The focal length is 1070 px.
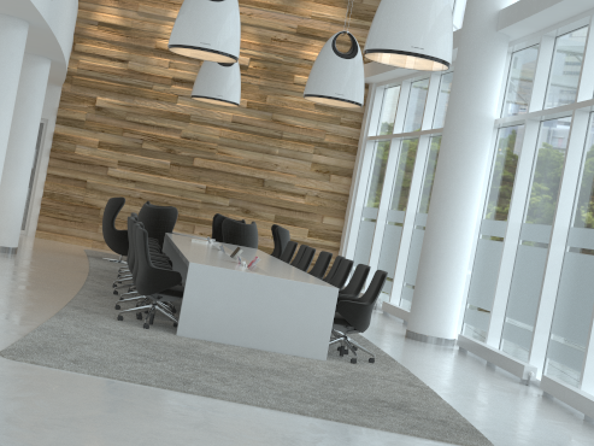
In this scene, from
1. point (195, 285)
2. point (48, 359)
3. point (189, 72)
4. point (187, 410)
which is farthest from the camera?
point (189, 72)

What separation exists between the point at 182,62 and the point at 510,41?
830 centimetres

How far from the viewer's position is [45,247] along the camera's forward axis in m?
18.9

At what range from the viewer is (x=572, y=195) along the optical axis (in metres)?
12.4

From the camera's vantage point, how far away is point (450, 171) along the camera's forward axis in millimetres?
14685

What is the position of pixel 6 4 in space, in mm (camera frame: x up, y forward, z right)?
(2414, 11518, -3200)

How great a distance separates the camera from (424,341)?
1466 cm

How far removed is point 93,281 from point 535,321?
5.71 m

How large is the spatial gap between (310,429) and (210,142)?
14928mm

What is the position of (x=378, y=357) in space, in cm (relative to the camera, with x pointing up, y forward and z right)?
(-147, 1184, 88)

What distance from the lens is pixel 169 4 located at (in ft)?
70.3

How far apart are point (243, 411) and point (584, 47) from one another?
7128 mm

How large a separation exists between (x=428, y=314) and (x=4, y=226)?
21.4 ft

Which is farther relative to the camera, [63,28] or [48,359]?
[63,28]

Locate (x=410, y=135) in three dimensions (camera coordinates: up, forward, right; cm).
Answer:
(155, 1919, 199)

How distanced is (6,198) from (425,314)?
6541mm

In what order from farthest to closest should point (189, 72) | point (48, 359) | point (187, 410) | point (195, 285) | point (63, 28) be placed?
point (189, 72), point (63, 28), point (195, 285), point (48, 359), point (187, 410)

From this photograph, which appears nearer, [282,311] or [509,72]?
[282,311]

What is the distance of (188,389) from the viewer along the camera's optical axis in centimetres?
760

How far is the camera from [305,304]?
1058 centimetres

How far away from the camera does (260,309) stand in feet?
34.5

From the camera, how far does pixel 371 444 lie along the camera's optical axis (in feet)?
23.1

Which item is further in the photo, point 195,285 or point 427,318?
point 427,318
